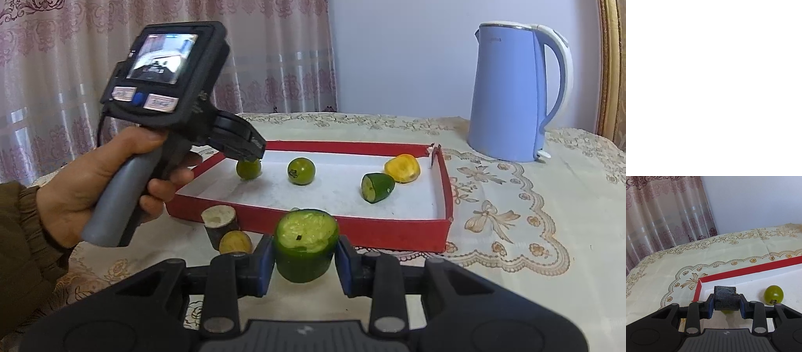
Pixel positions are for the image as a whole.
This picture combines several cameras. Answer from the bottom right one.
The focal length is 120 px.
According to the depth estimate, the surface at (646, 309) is 10.1 inches from the camera.
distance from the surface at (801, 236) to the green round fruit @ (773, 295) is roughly 13.1 inches
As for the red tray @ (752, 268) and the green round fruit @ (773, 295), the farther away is the red tray.
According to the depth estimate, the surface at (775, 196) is 32.6 inches from the camera.
